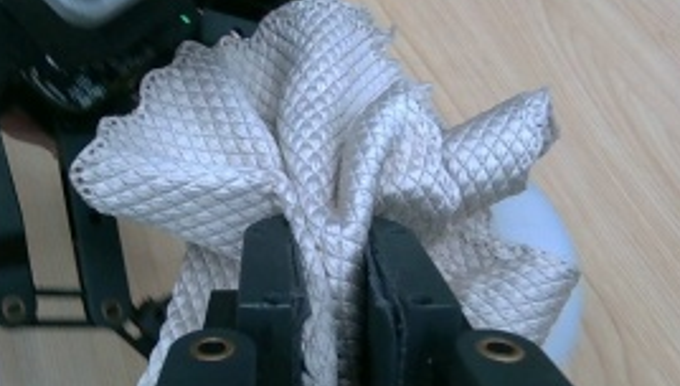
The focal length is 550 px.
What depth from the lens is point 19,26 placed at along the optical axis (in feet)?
0.386

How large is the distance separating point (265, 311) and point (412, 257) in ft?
0.087

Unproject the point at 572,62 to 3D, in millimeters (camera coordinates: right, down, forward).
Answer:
(135, -76, 346)

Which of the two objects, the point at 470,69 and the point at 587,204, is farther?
the point at 470,69

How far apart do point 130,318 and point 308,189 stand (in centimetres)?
5.6

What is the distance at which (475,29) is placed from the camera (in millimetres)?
353

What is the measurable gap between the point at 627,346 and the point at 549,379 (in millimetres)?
223

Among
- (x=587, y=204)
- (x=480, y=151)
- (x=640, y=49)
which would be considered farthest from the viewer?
(x=640, y=49)

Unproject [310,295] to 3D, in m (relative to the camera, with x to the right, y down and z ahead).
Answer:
(-0.005, 0.017, 0.088)

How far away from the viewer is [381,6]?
35.6 centimetres

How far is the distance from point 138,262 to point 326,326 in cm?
18.7

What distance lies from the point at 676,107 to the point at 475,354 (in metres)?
0.325

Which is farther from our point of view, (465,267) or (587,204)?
(587,204)

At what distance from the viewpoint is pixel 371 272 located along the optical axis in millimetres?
87

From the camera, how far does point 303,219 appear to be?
0.312ft

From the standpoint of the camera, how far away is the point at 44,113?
127 mm

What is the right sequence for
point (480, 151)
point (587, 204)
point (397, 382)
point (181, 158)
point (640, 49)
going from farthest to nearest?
point (640, 49) → point (587, 204) → point (480, 151) → point (181, 158) → point (397, 382)

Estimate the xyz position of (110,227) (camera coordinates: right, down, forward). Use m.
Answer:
(-0.056, 0.008, 0.129)

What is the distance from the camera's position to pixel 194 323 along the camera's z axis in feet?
0.358

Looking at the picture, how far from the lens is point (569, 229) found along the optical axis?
285 millimetres

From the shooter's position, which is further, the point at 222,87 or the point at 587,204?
the point at 587,204

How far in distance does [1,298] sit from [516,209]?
0.234 m

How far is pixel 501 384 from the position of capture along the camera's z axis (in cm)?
6.3
